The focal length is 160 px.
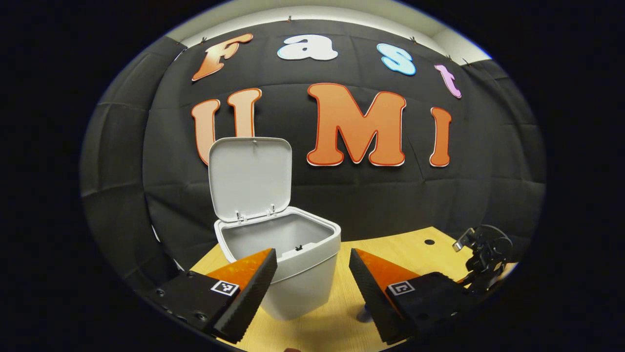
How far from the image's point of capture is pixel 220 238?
243mm

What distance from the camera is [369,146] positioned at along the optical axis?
510mm

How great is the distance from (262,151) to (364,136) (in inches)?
13.35

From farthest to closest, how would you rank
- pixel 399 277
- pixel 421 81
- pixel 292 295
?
pixel 421 81
pixel 292 295
pixel 399 277

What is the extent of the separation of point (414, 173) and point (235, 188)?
25.16 inches

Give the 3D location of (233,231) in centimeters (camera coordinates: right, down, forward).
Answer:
(-19.3, 14.6, 33.3)

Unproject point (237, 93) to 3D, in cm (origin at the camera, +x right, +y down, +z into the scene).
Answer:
(-27.0, -35.6, 44.2)

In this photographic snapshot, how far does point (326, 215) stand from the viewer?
0.589 meters

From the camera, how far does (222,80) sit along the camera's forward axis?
0.446 m

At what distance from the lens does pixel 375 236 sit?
0.626 meters

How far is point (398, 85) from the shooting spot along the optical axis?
0.455m

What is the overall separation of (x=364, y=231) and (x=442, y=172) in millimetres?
488

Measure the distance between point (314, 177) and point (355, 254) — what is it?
421 mm

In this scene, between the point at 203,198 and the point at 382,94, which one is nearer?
the point at 382,94

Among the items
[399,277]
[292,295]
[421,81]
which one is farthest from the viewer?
[421,81]

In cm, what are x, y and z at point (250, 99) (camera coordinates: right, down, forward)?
(-21.1, -31.3, 44.7)

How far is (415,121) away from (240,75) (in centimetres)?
73.7

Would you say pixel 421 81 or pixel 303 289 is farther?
pixel 421 81

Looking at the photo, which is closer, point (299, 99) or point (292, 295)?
point (292, 295)

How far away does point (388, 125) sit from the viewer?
48.6 cm

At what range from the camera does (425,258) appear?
42.9 cm

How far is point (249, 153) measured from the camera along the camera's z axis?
342 mm

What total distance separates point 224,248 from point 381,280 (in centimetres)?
24.6
